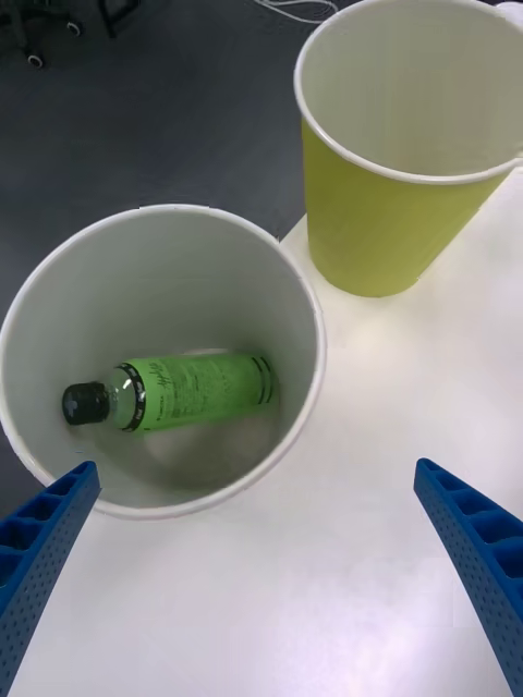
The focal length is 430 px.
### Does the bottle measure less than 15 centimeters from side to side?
yes

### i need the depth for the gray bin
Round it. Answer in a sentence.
Seen from the camera, the gray bin lies at a depth of 30 centimeters.

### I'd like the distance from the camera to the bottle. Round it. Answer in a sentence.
The depth at the bottle is 36 centimeters.

